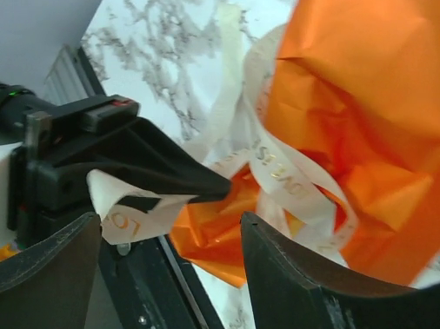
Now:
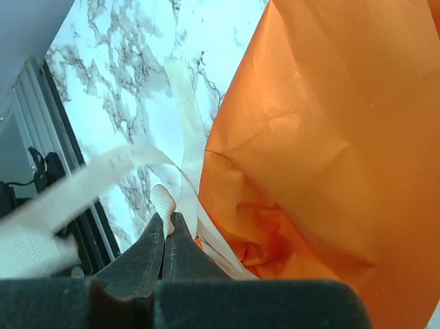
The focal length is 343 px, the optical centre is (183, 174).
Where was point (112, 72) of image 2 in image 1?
[151, 45]
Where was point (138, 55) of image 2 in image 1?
[178, 24]
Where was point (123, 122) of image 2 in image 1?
[165, 90]
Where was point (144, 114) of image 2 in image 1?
[187, 78]
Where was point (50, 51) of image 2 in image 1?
[85, 36]
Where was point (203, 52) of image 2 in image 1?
[244, 11]
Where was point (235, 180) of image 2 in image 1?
[306, 86]
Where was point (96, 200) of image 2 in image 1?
hidden
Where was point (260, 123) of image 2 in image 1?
[336, 17]
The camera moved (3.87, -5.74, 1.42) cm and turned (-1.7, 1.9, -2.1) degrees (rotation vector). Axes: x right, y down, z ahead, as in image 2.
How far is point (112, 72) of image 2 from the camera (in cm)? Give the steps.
Match in image 1: (151, 45)
Lens distortion: small
With the camera's turn undone = (151, 45) rotated by (1.7, -1.9, 2.1) degrees = (144, 31)
Shift in y = 31 - 72 = -41 px
Pixels from centre = 31 - 174 = -143 px
Depth = (focal length * move down - pixels from centre * move ahead) / shift = (343 * (-5.74) - (-143) * 1.42) / (-41) = (-1968.82 - (-203.06)) / (-41) = -1765.76 / (-41) = 43.1 cm
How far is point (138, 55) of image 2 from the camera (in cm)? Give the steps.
Match in image 1: (178, 24)
Lens distortion: small
With the camera's turn undone = (178, 24) rotated by (1.7, -1.9, 2.1) degrees = (172, 11)
Shift in y = 11 - 55 = -44 px
Pixels from centre = 11 - 174 = -163 px
Depth = (focal length * move down - pixels from centre * move ahead) / shift = (343 * (-5.74) - (-163) * 1.42) / (-44) = (-1968.82 - (-231.46)) / (-44) = -1737.36 / (-44) = 39.5 cm
